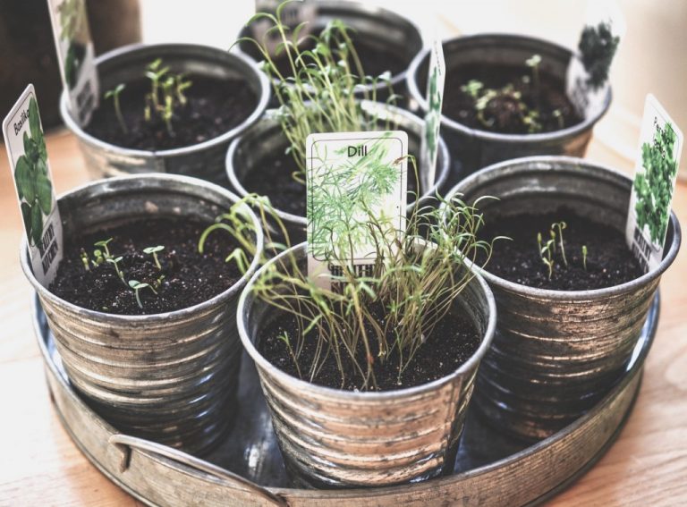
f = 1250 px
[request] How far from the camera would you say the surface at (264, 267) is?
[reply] 50.7 cm
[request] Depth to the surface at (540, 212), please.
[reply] 63.9 cm
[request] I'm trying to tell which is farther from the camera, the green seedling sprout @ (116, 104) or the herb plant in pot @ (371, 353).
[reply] the green seedling sprout
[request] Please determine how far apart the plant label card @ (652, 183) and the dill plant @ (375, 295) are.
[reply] 15.5 cm
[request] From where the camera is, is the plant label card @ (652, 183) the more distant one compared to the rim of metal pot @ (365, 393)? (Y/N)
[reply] Y
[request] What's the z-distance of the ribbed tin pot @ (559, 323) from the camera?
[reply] 54.9 cm
